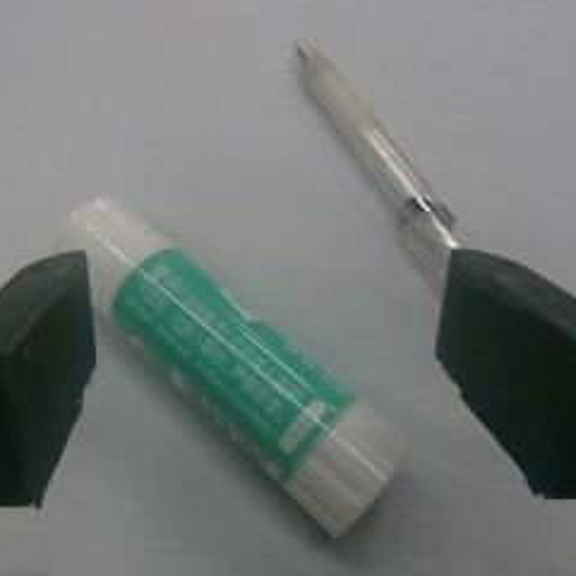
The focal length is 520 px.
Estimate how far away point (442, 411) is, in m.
0.13
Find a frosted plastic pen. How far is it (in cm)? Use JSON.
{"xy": [433, 234], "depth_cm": 14.7}
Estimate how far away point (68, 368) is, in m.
0.09
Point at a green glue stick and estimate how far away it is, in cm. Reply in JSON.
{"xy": [313, 438], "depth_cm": 10.3}
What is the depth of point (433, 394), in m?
0.13
